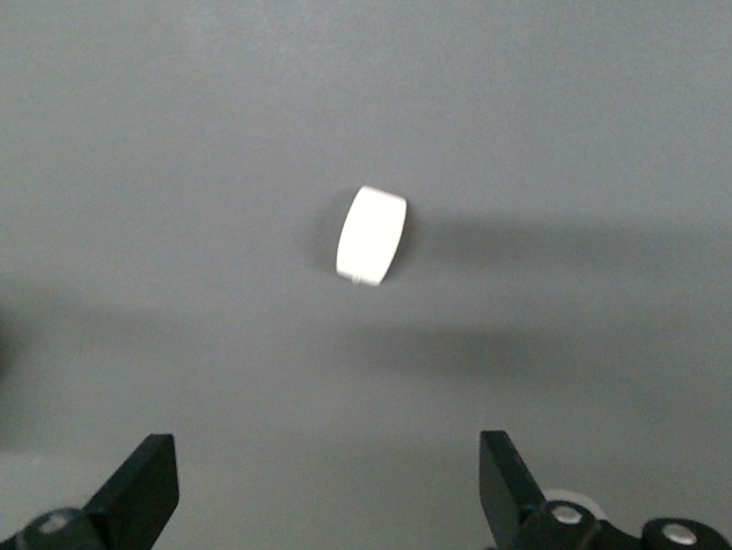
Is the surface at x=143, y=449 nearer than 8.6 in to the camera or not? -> yes
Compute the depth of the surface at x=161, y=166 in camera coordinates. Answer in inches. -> approximately 14.6 in
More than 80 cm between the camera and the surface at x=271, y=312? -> no
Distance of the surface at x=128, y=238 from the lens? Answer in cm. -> approximately 38.9 cm
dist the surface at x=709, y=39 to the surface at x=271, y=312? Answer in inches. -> approximately 13.7 in
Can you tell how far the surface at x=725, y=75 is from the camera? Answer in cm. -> approximately 33.1 cm
